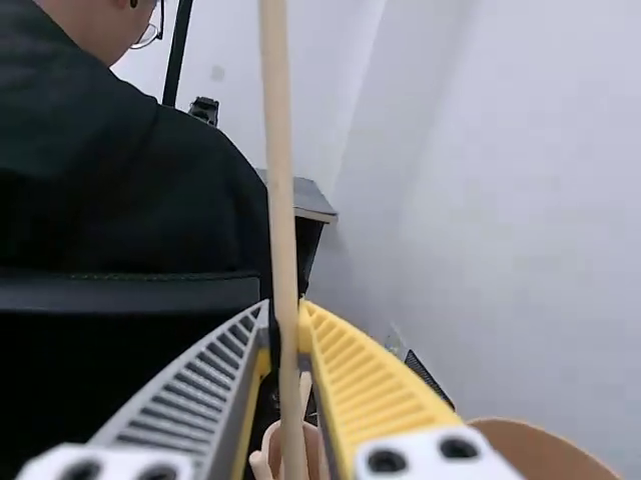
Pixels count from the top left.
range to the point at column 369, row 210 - 56 in.
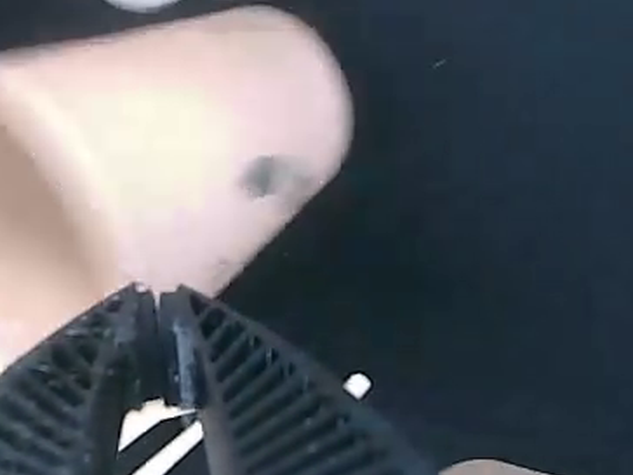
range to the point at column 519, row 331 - 10 in.
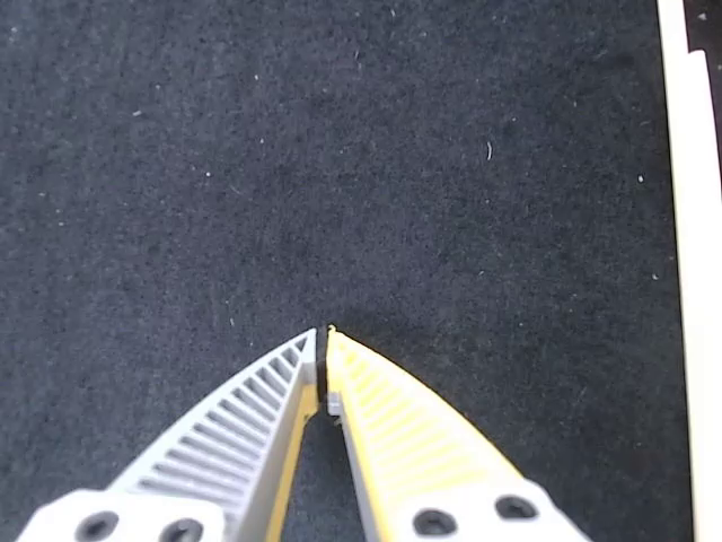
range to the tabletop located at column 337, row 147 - 6 in.
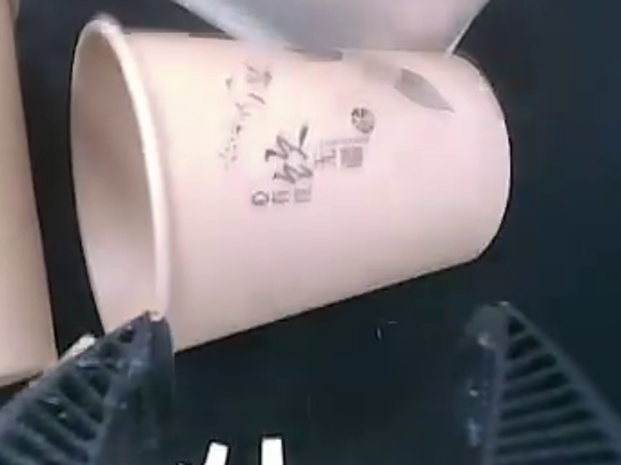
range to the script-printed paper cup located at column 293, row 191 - 6 in.
